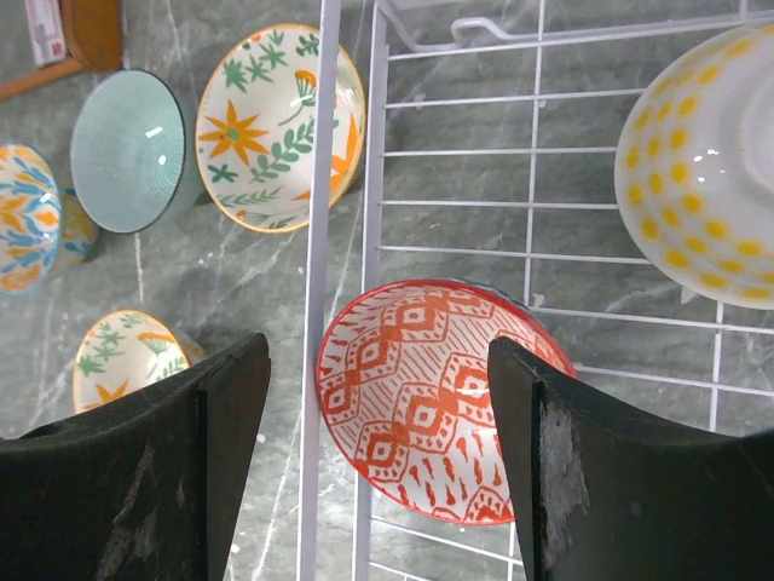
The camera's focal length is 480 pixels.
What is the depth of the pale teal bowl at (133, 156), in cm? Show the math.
Physical size ≈ 10.9 cm
Edges: (126, 70), (142, 229)
Apparent size = √((142 − 126)² + (229 − 70)²) = 160 px
Distance = focal length × physical size / apparent size = 480 × 10.9 / 160 = 32.7 cm
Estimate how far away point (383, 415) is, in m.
0.234
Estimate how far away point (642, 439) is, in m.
0.067
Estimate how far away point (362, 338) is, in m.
0.225
